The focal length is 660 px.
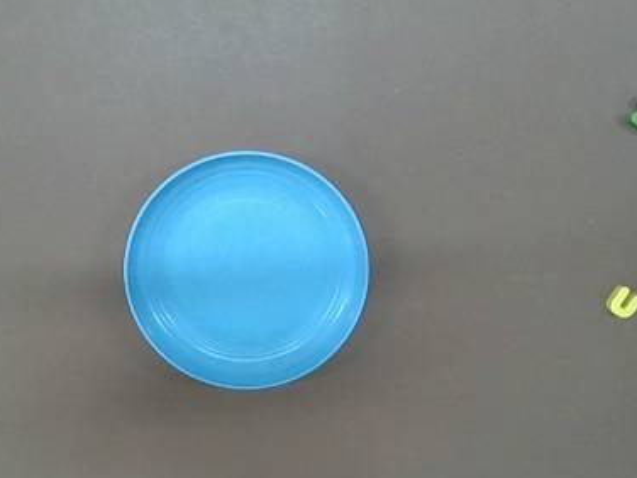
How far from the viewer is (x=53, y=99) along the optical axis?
1.662 feet

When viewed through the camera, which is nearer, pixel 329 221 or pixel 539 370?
pixel 329 221

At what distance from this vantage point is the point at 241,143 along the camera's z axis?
53.1cm

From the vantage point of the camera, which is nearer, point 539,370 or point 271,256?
point 271,256

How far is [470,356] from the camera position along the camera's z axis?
0.588 m

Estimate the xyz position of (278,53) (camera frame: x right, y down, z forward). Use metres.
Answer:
(-0.032, -0.142, 0.524)

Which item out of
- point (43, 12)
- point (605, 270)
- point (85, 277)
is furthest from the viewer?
point (605, 270)

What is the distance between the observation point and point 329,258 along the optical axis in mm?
549

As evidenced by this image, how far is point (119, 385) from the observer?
55.3cm

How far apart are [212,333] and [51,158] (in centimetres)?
19.4

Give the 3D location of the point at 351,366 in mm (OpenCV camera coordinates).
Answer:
(28, 112, 576)

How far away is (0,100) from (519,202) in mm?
426

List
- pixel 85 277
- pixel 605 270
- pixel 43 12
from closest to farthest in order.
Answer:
1. pixel 43 12
2. pixel 85 277
3. pixel 605 270

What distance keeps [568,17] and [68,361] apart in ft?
1.607

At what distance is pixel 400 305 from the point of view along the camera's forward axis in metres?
0.572

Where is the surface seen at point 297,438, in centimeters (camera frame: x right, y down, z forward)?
(-1.9, 18.0, 58.2)

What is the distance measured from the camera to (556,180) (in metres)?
0.570

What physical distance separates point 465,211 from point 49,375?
38.1cm

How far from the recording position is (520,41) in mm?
546

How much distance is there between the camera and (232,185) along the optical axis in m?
0.529

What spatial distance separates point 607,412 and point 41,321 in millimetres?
511

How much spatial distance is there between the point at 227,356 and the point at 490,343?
22.9cm
